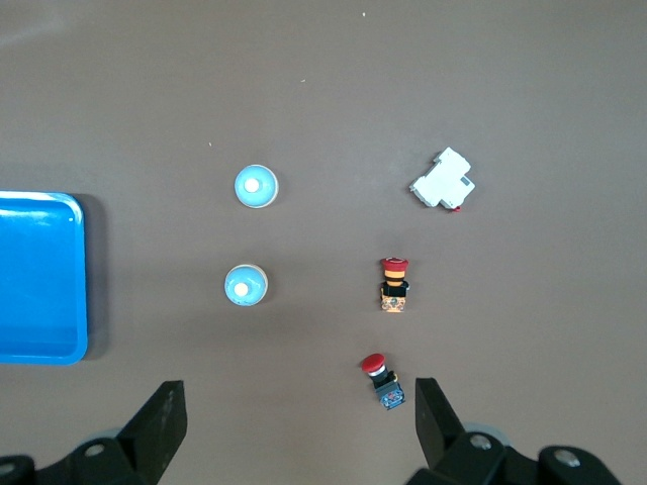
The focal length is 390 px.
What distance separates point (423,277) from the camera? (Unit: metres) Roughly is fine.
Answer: Looks like 0.59 m.
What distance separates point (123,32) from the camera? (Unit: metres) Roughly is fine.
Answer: Looks like 0.57 m.
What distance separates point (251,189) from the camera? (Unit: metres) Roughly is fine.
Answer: Looks like 0.55 m.
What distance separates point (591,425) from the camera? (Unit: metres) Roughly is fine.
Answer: Looks like 0.60 m.
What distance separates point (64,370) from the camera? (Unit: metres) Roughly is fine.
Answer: Looks like 0.63 m.
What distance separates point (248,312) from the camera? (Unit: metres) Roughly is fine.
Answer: Looks like 0.61 m.
